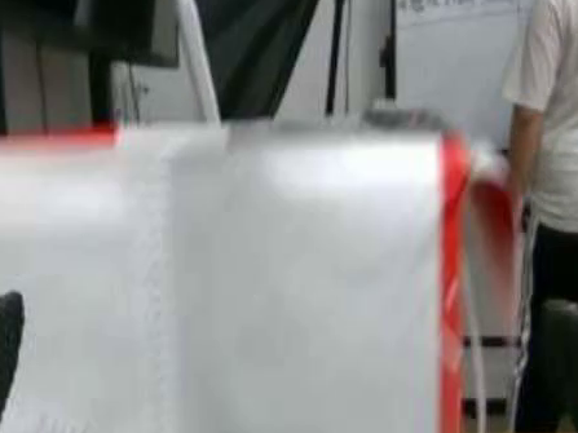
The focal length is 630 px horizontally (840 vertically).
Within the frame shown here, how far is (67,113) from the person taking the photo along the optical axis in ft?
3.678

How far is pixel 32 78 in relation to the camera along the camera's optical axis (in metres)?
0.994

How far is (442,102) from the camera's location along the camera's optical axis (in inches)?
94.30

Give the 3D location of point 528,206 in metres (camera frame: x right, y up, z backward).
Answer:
(0.697, 0.017, -1.946)

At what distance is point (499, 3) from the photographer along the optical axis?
2341 mm

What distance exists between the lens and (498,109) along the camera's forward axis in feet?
7.816

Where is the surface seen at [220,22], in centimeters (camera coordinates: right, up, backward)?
(-13.2, 26.7, -118.0)

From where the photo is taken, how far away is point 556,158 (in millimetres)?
1888

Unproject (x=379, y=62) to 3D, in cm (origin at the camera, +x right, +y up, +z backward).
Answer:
(32.9, 43.0, -247.0)

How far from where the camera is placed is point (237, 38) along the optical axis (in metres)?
1.211

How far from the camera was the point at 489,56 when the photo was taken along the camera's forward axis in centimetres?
236.2

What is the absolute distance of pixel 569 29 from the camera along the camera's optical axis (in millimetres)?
1841
